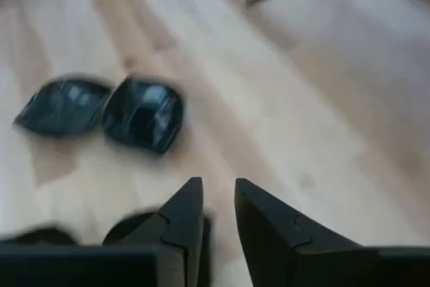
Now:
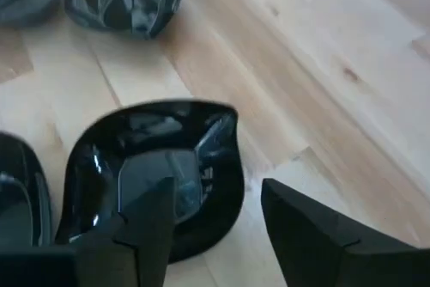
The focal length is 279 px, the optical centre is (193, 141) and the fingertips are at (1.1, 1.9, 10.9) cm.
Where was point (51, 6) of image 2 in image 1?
[93, 121]
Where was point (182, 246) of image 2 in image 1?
out of view
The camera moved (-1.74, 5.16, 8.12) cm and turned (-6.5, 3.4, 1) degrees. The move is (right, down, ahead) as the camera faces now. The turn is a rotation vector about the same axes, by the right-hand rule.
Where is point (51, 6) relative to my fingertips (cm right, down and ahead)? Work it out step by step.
Match in image 1: (93, 121)
Lens distortion: small
Without the rotation = (93, 121) rotated by (6.5, -3.4, -1) degrees = (72, 90)
Disparity in y = 90 - 6 = 84 px
Pixels from centre = 90 - 141 = -51 px
Depth = (focal length · move down - pixels from centre · move ahead) / disparity = (279 · 5.16 - (-51) · 8.12) / 84 = (1439.64 - (-414.12)) / 84 = 1853.76 / 84 = 22.1 cm
Right of the camera ≈ -11.4 cm
Down from the camera ≈ -10.8 cm
Offset = (right, down, depth) - fingertips = (-11.4, -10.8, 22.1) - (1.1, 1.9, 10.9) = (-12.5, -12.7, 11.2) cm
Is that point where the fingertips would close? no
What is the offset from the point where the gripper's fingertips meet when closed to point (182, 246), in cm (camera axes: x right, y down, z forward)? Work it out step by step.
Match in image 1: out of view, so can't triangulate
Estimated depth ≈ 13.2 cm
Right of the camera = (x - centre x) · depth / focal length = (182 - 193) · 13.2 / 279 = -0.5 cm
Down from the camera = (y - centre y) · depth / focal length = (246 - 141) · 13.2 / 279 = 5.0 cm
Offset = (right, down, depth) - fingertips = (-0.5, 5.0, 13.2) - (1.1, 1.9, 10.9) = (-1.6, 3.1, 2.3) cm
Is that point where the fingertips would close? no
